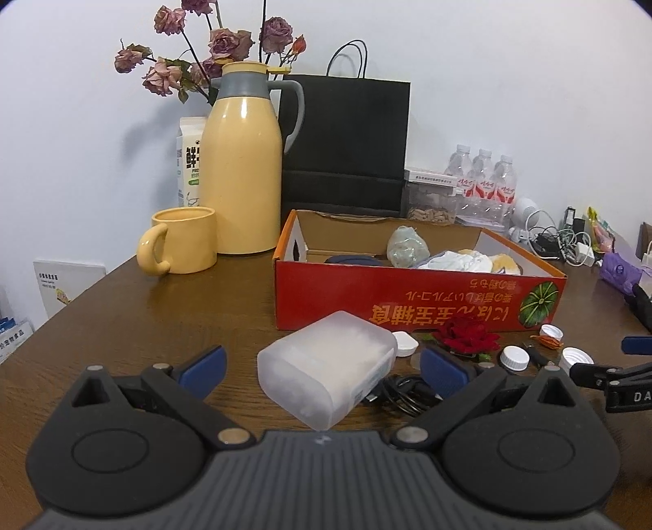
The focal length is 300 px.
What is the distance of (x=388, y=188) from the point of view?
0.575 metres

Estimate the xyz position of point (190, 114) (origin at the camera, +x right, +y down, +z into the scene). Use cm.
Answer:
(-32.8, -38.7, 62.3)

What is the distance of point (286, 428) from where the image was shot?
17.7 cm

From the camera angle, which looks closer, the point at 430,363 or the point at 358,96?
the point at 430,363

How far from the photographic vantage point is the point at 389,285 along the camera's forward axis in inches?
10.42

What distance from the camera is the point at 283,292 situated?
0.875ft

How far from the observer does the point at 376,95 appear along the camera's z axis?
0.514m

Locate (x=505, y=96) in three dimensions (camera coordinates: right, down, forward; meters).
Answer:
(0.468, -0.454, 0.587)

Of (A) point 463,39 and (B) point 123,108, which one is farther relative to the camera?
(B) point 123,108

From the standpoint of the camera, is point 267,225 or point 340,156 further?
point 340,156

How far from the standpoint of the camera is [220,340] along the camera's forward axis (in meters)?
0.262

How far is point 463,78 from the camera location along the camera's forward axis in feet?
1.902

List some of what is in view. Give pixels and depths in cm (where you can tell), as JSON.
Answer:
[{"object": "frosted plastic case", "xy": [328, 377], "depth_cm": 17.3}, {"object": "worktop", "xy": [163, 326], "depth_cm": 27.2}, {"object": "red box", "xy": [420, 302], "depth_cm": 27.4}, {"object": "coiled black cable", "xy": [401, 394]}]

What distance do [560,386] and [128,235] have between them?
3.058 ft

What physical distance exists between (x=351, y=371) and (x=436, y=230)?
36.9cm

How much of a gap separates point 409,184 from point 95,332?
1.831 feet

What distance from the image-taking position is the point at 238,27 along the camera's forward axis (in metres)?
0.539

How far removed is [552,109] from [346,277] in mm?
841
